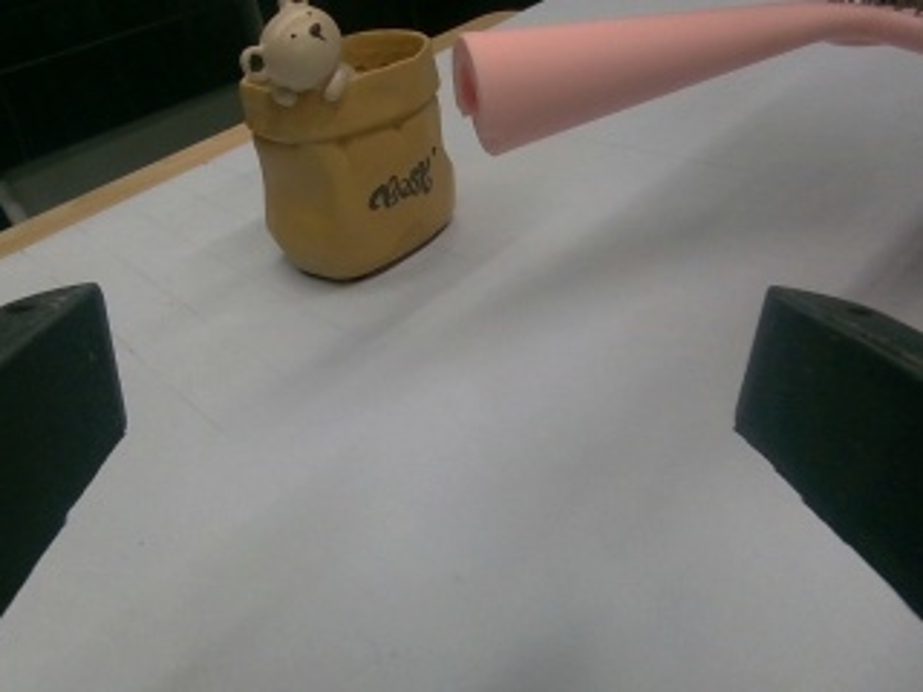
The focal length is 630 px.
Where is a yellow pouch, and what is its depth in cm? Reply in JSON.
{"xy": [359, 165], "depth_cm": 23.3}
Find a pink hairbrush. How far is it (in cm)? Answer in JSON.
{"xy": [543, 79], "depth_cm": 15.2}
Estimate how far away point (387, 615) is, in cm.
14.7
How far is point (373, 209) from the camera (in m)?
0.243
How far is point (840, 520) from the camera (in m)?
0.076
